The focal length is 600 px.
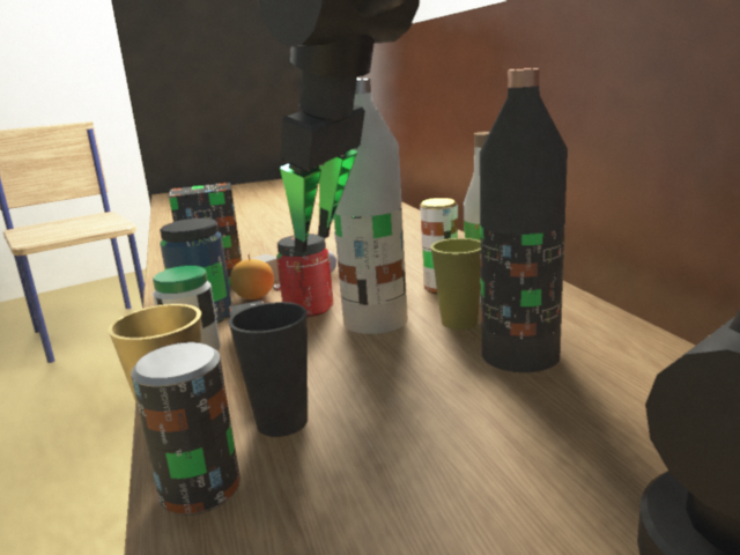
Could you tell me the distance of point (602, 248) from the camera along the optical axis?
37.56 inches

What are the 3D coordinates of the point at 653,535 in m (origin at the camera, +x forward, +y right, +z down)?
(0.380, 0.179, 0.163)

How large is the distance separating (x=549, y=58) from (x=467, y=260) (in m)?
0.47

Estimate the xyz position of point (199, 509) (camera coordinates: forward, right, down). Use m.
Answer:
(0.472, -0.133, 0.181)

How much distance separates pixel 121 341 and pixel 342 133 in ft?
0.96

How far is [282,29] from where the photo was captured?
0.53 metres

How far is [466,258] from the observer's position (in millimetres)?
731

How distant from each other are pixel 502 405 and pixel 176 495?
311 mm

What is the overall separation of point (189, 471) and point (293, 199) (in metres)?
0.29

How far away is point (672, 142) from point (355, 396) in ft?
1.74

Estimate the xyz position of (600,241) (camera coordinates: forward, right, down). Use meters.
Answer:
(0.957, 0.366, -0.058)

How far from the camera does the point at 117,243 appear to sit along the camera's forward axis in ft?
8.93

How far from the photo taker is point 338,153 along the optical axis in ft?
2.04

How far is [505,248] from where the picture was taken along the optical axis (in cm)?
61.5

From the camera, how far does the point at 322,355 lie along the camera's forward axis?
28.71 inches

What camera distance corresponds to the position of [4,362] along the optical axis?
2.35 meters

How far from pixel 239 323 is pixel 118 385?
1734 mm

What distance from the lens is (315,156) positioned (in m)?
0.59
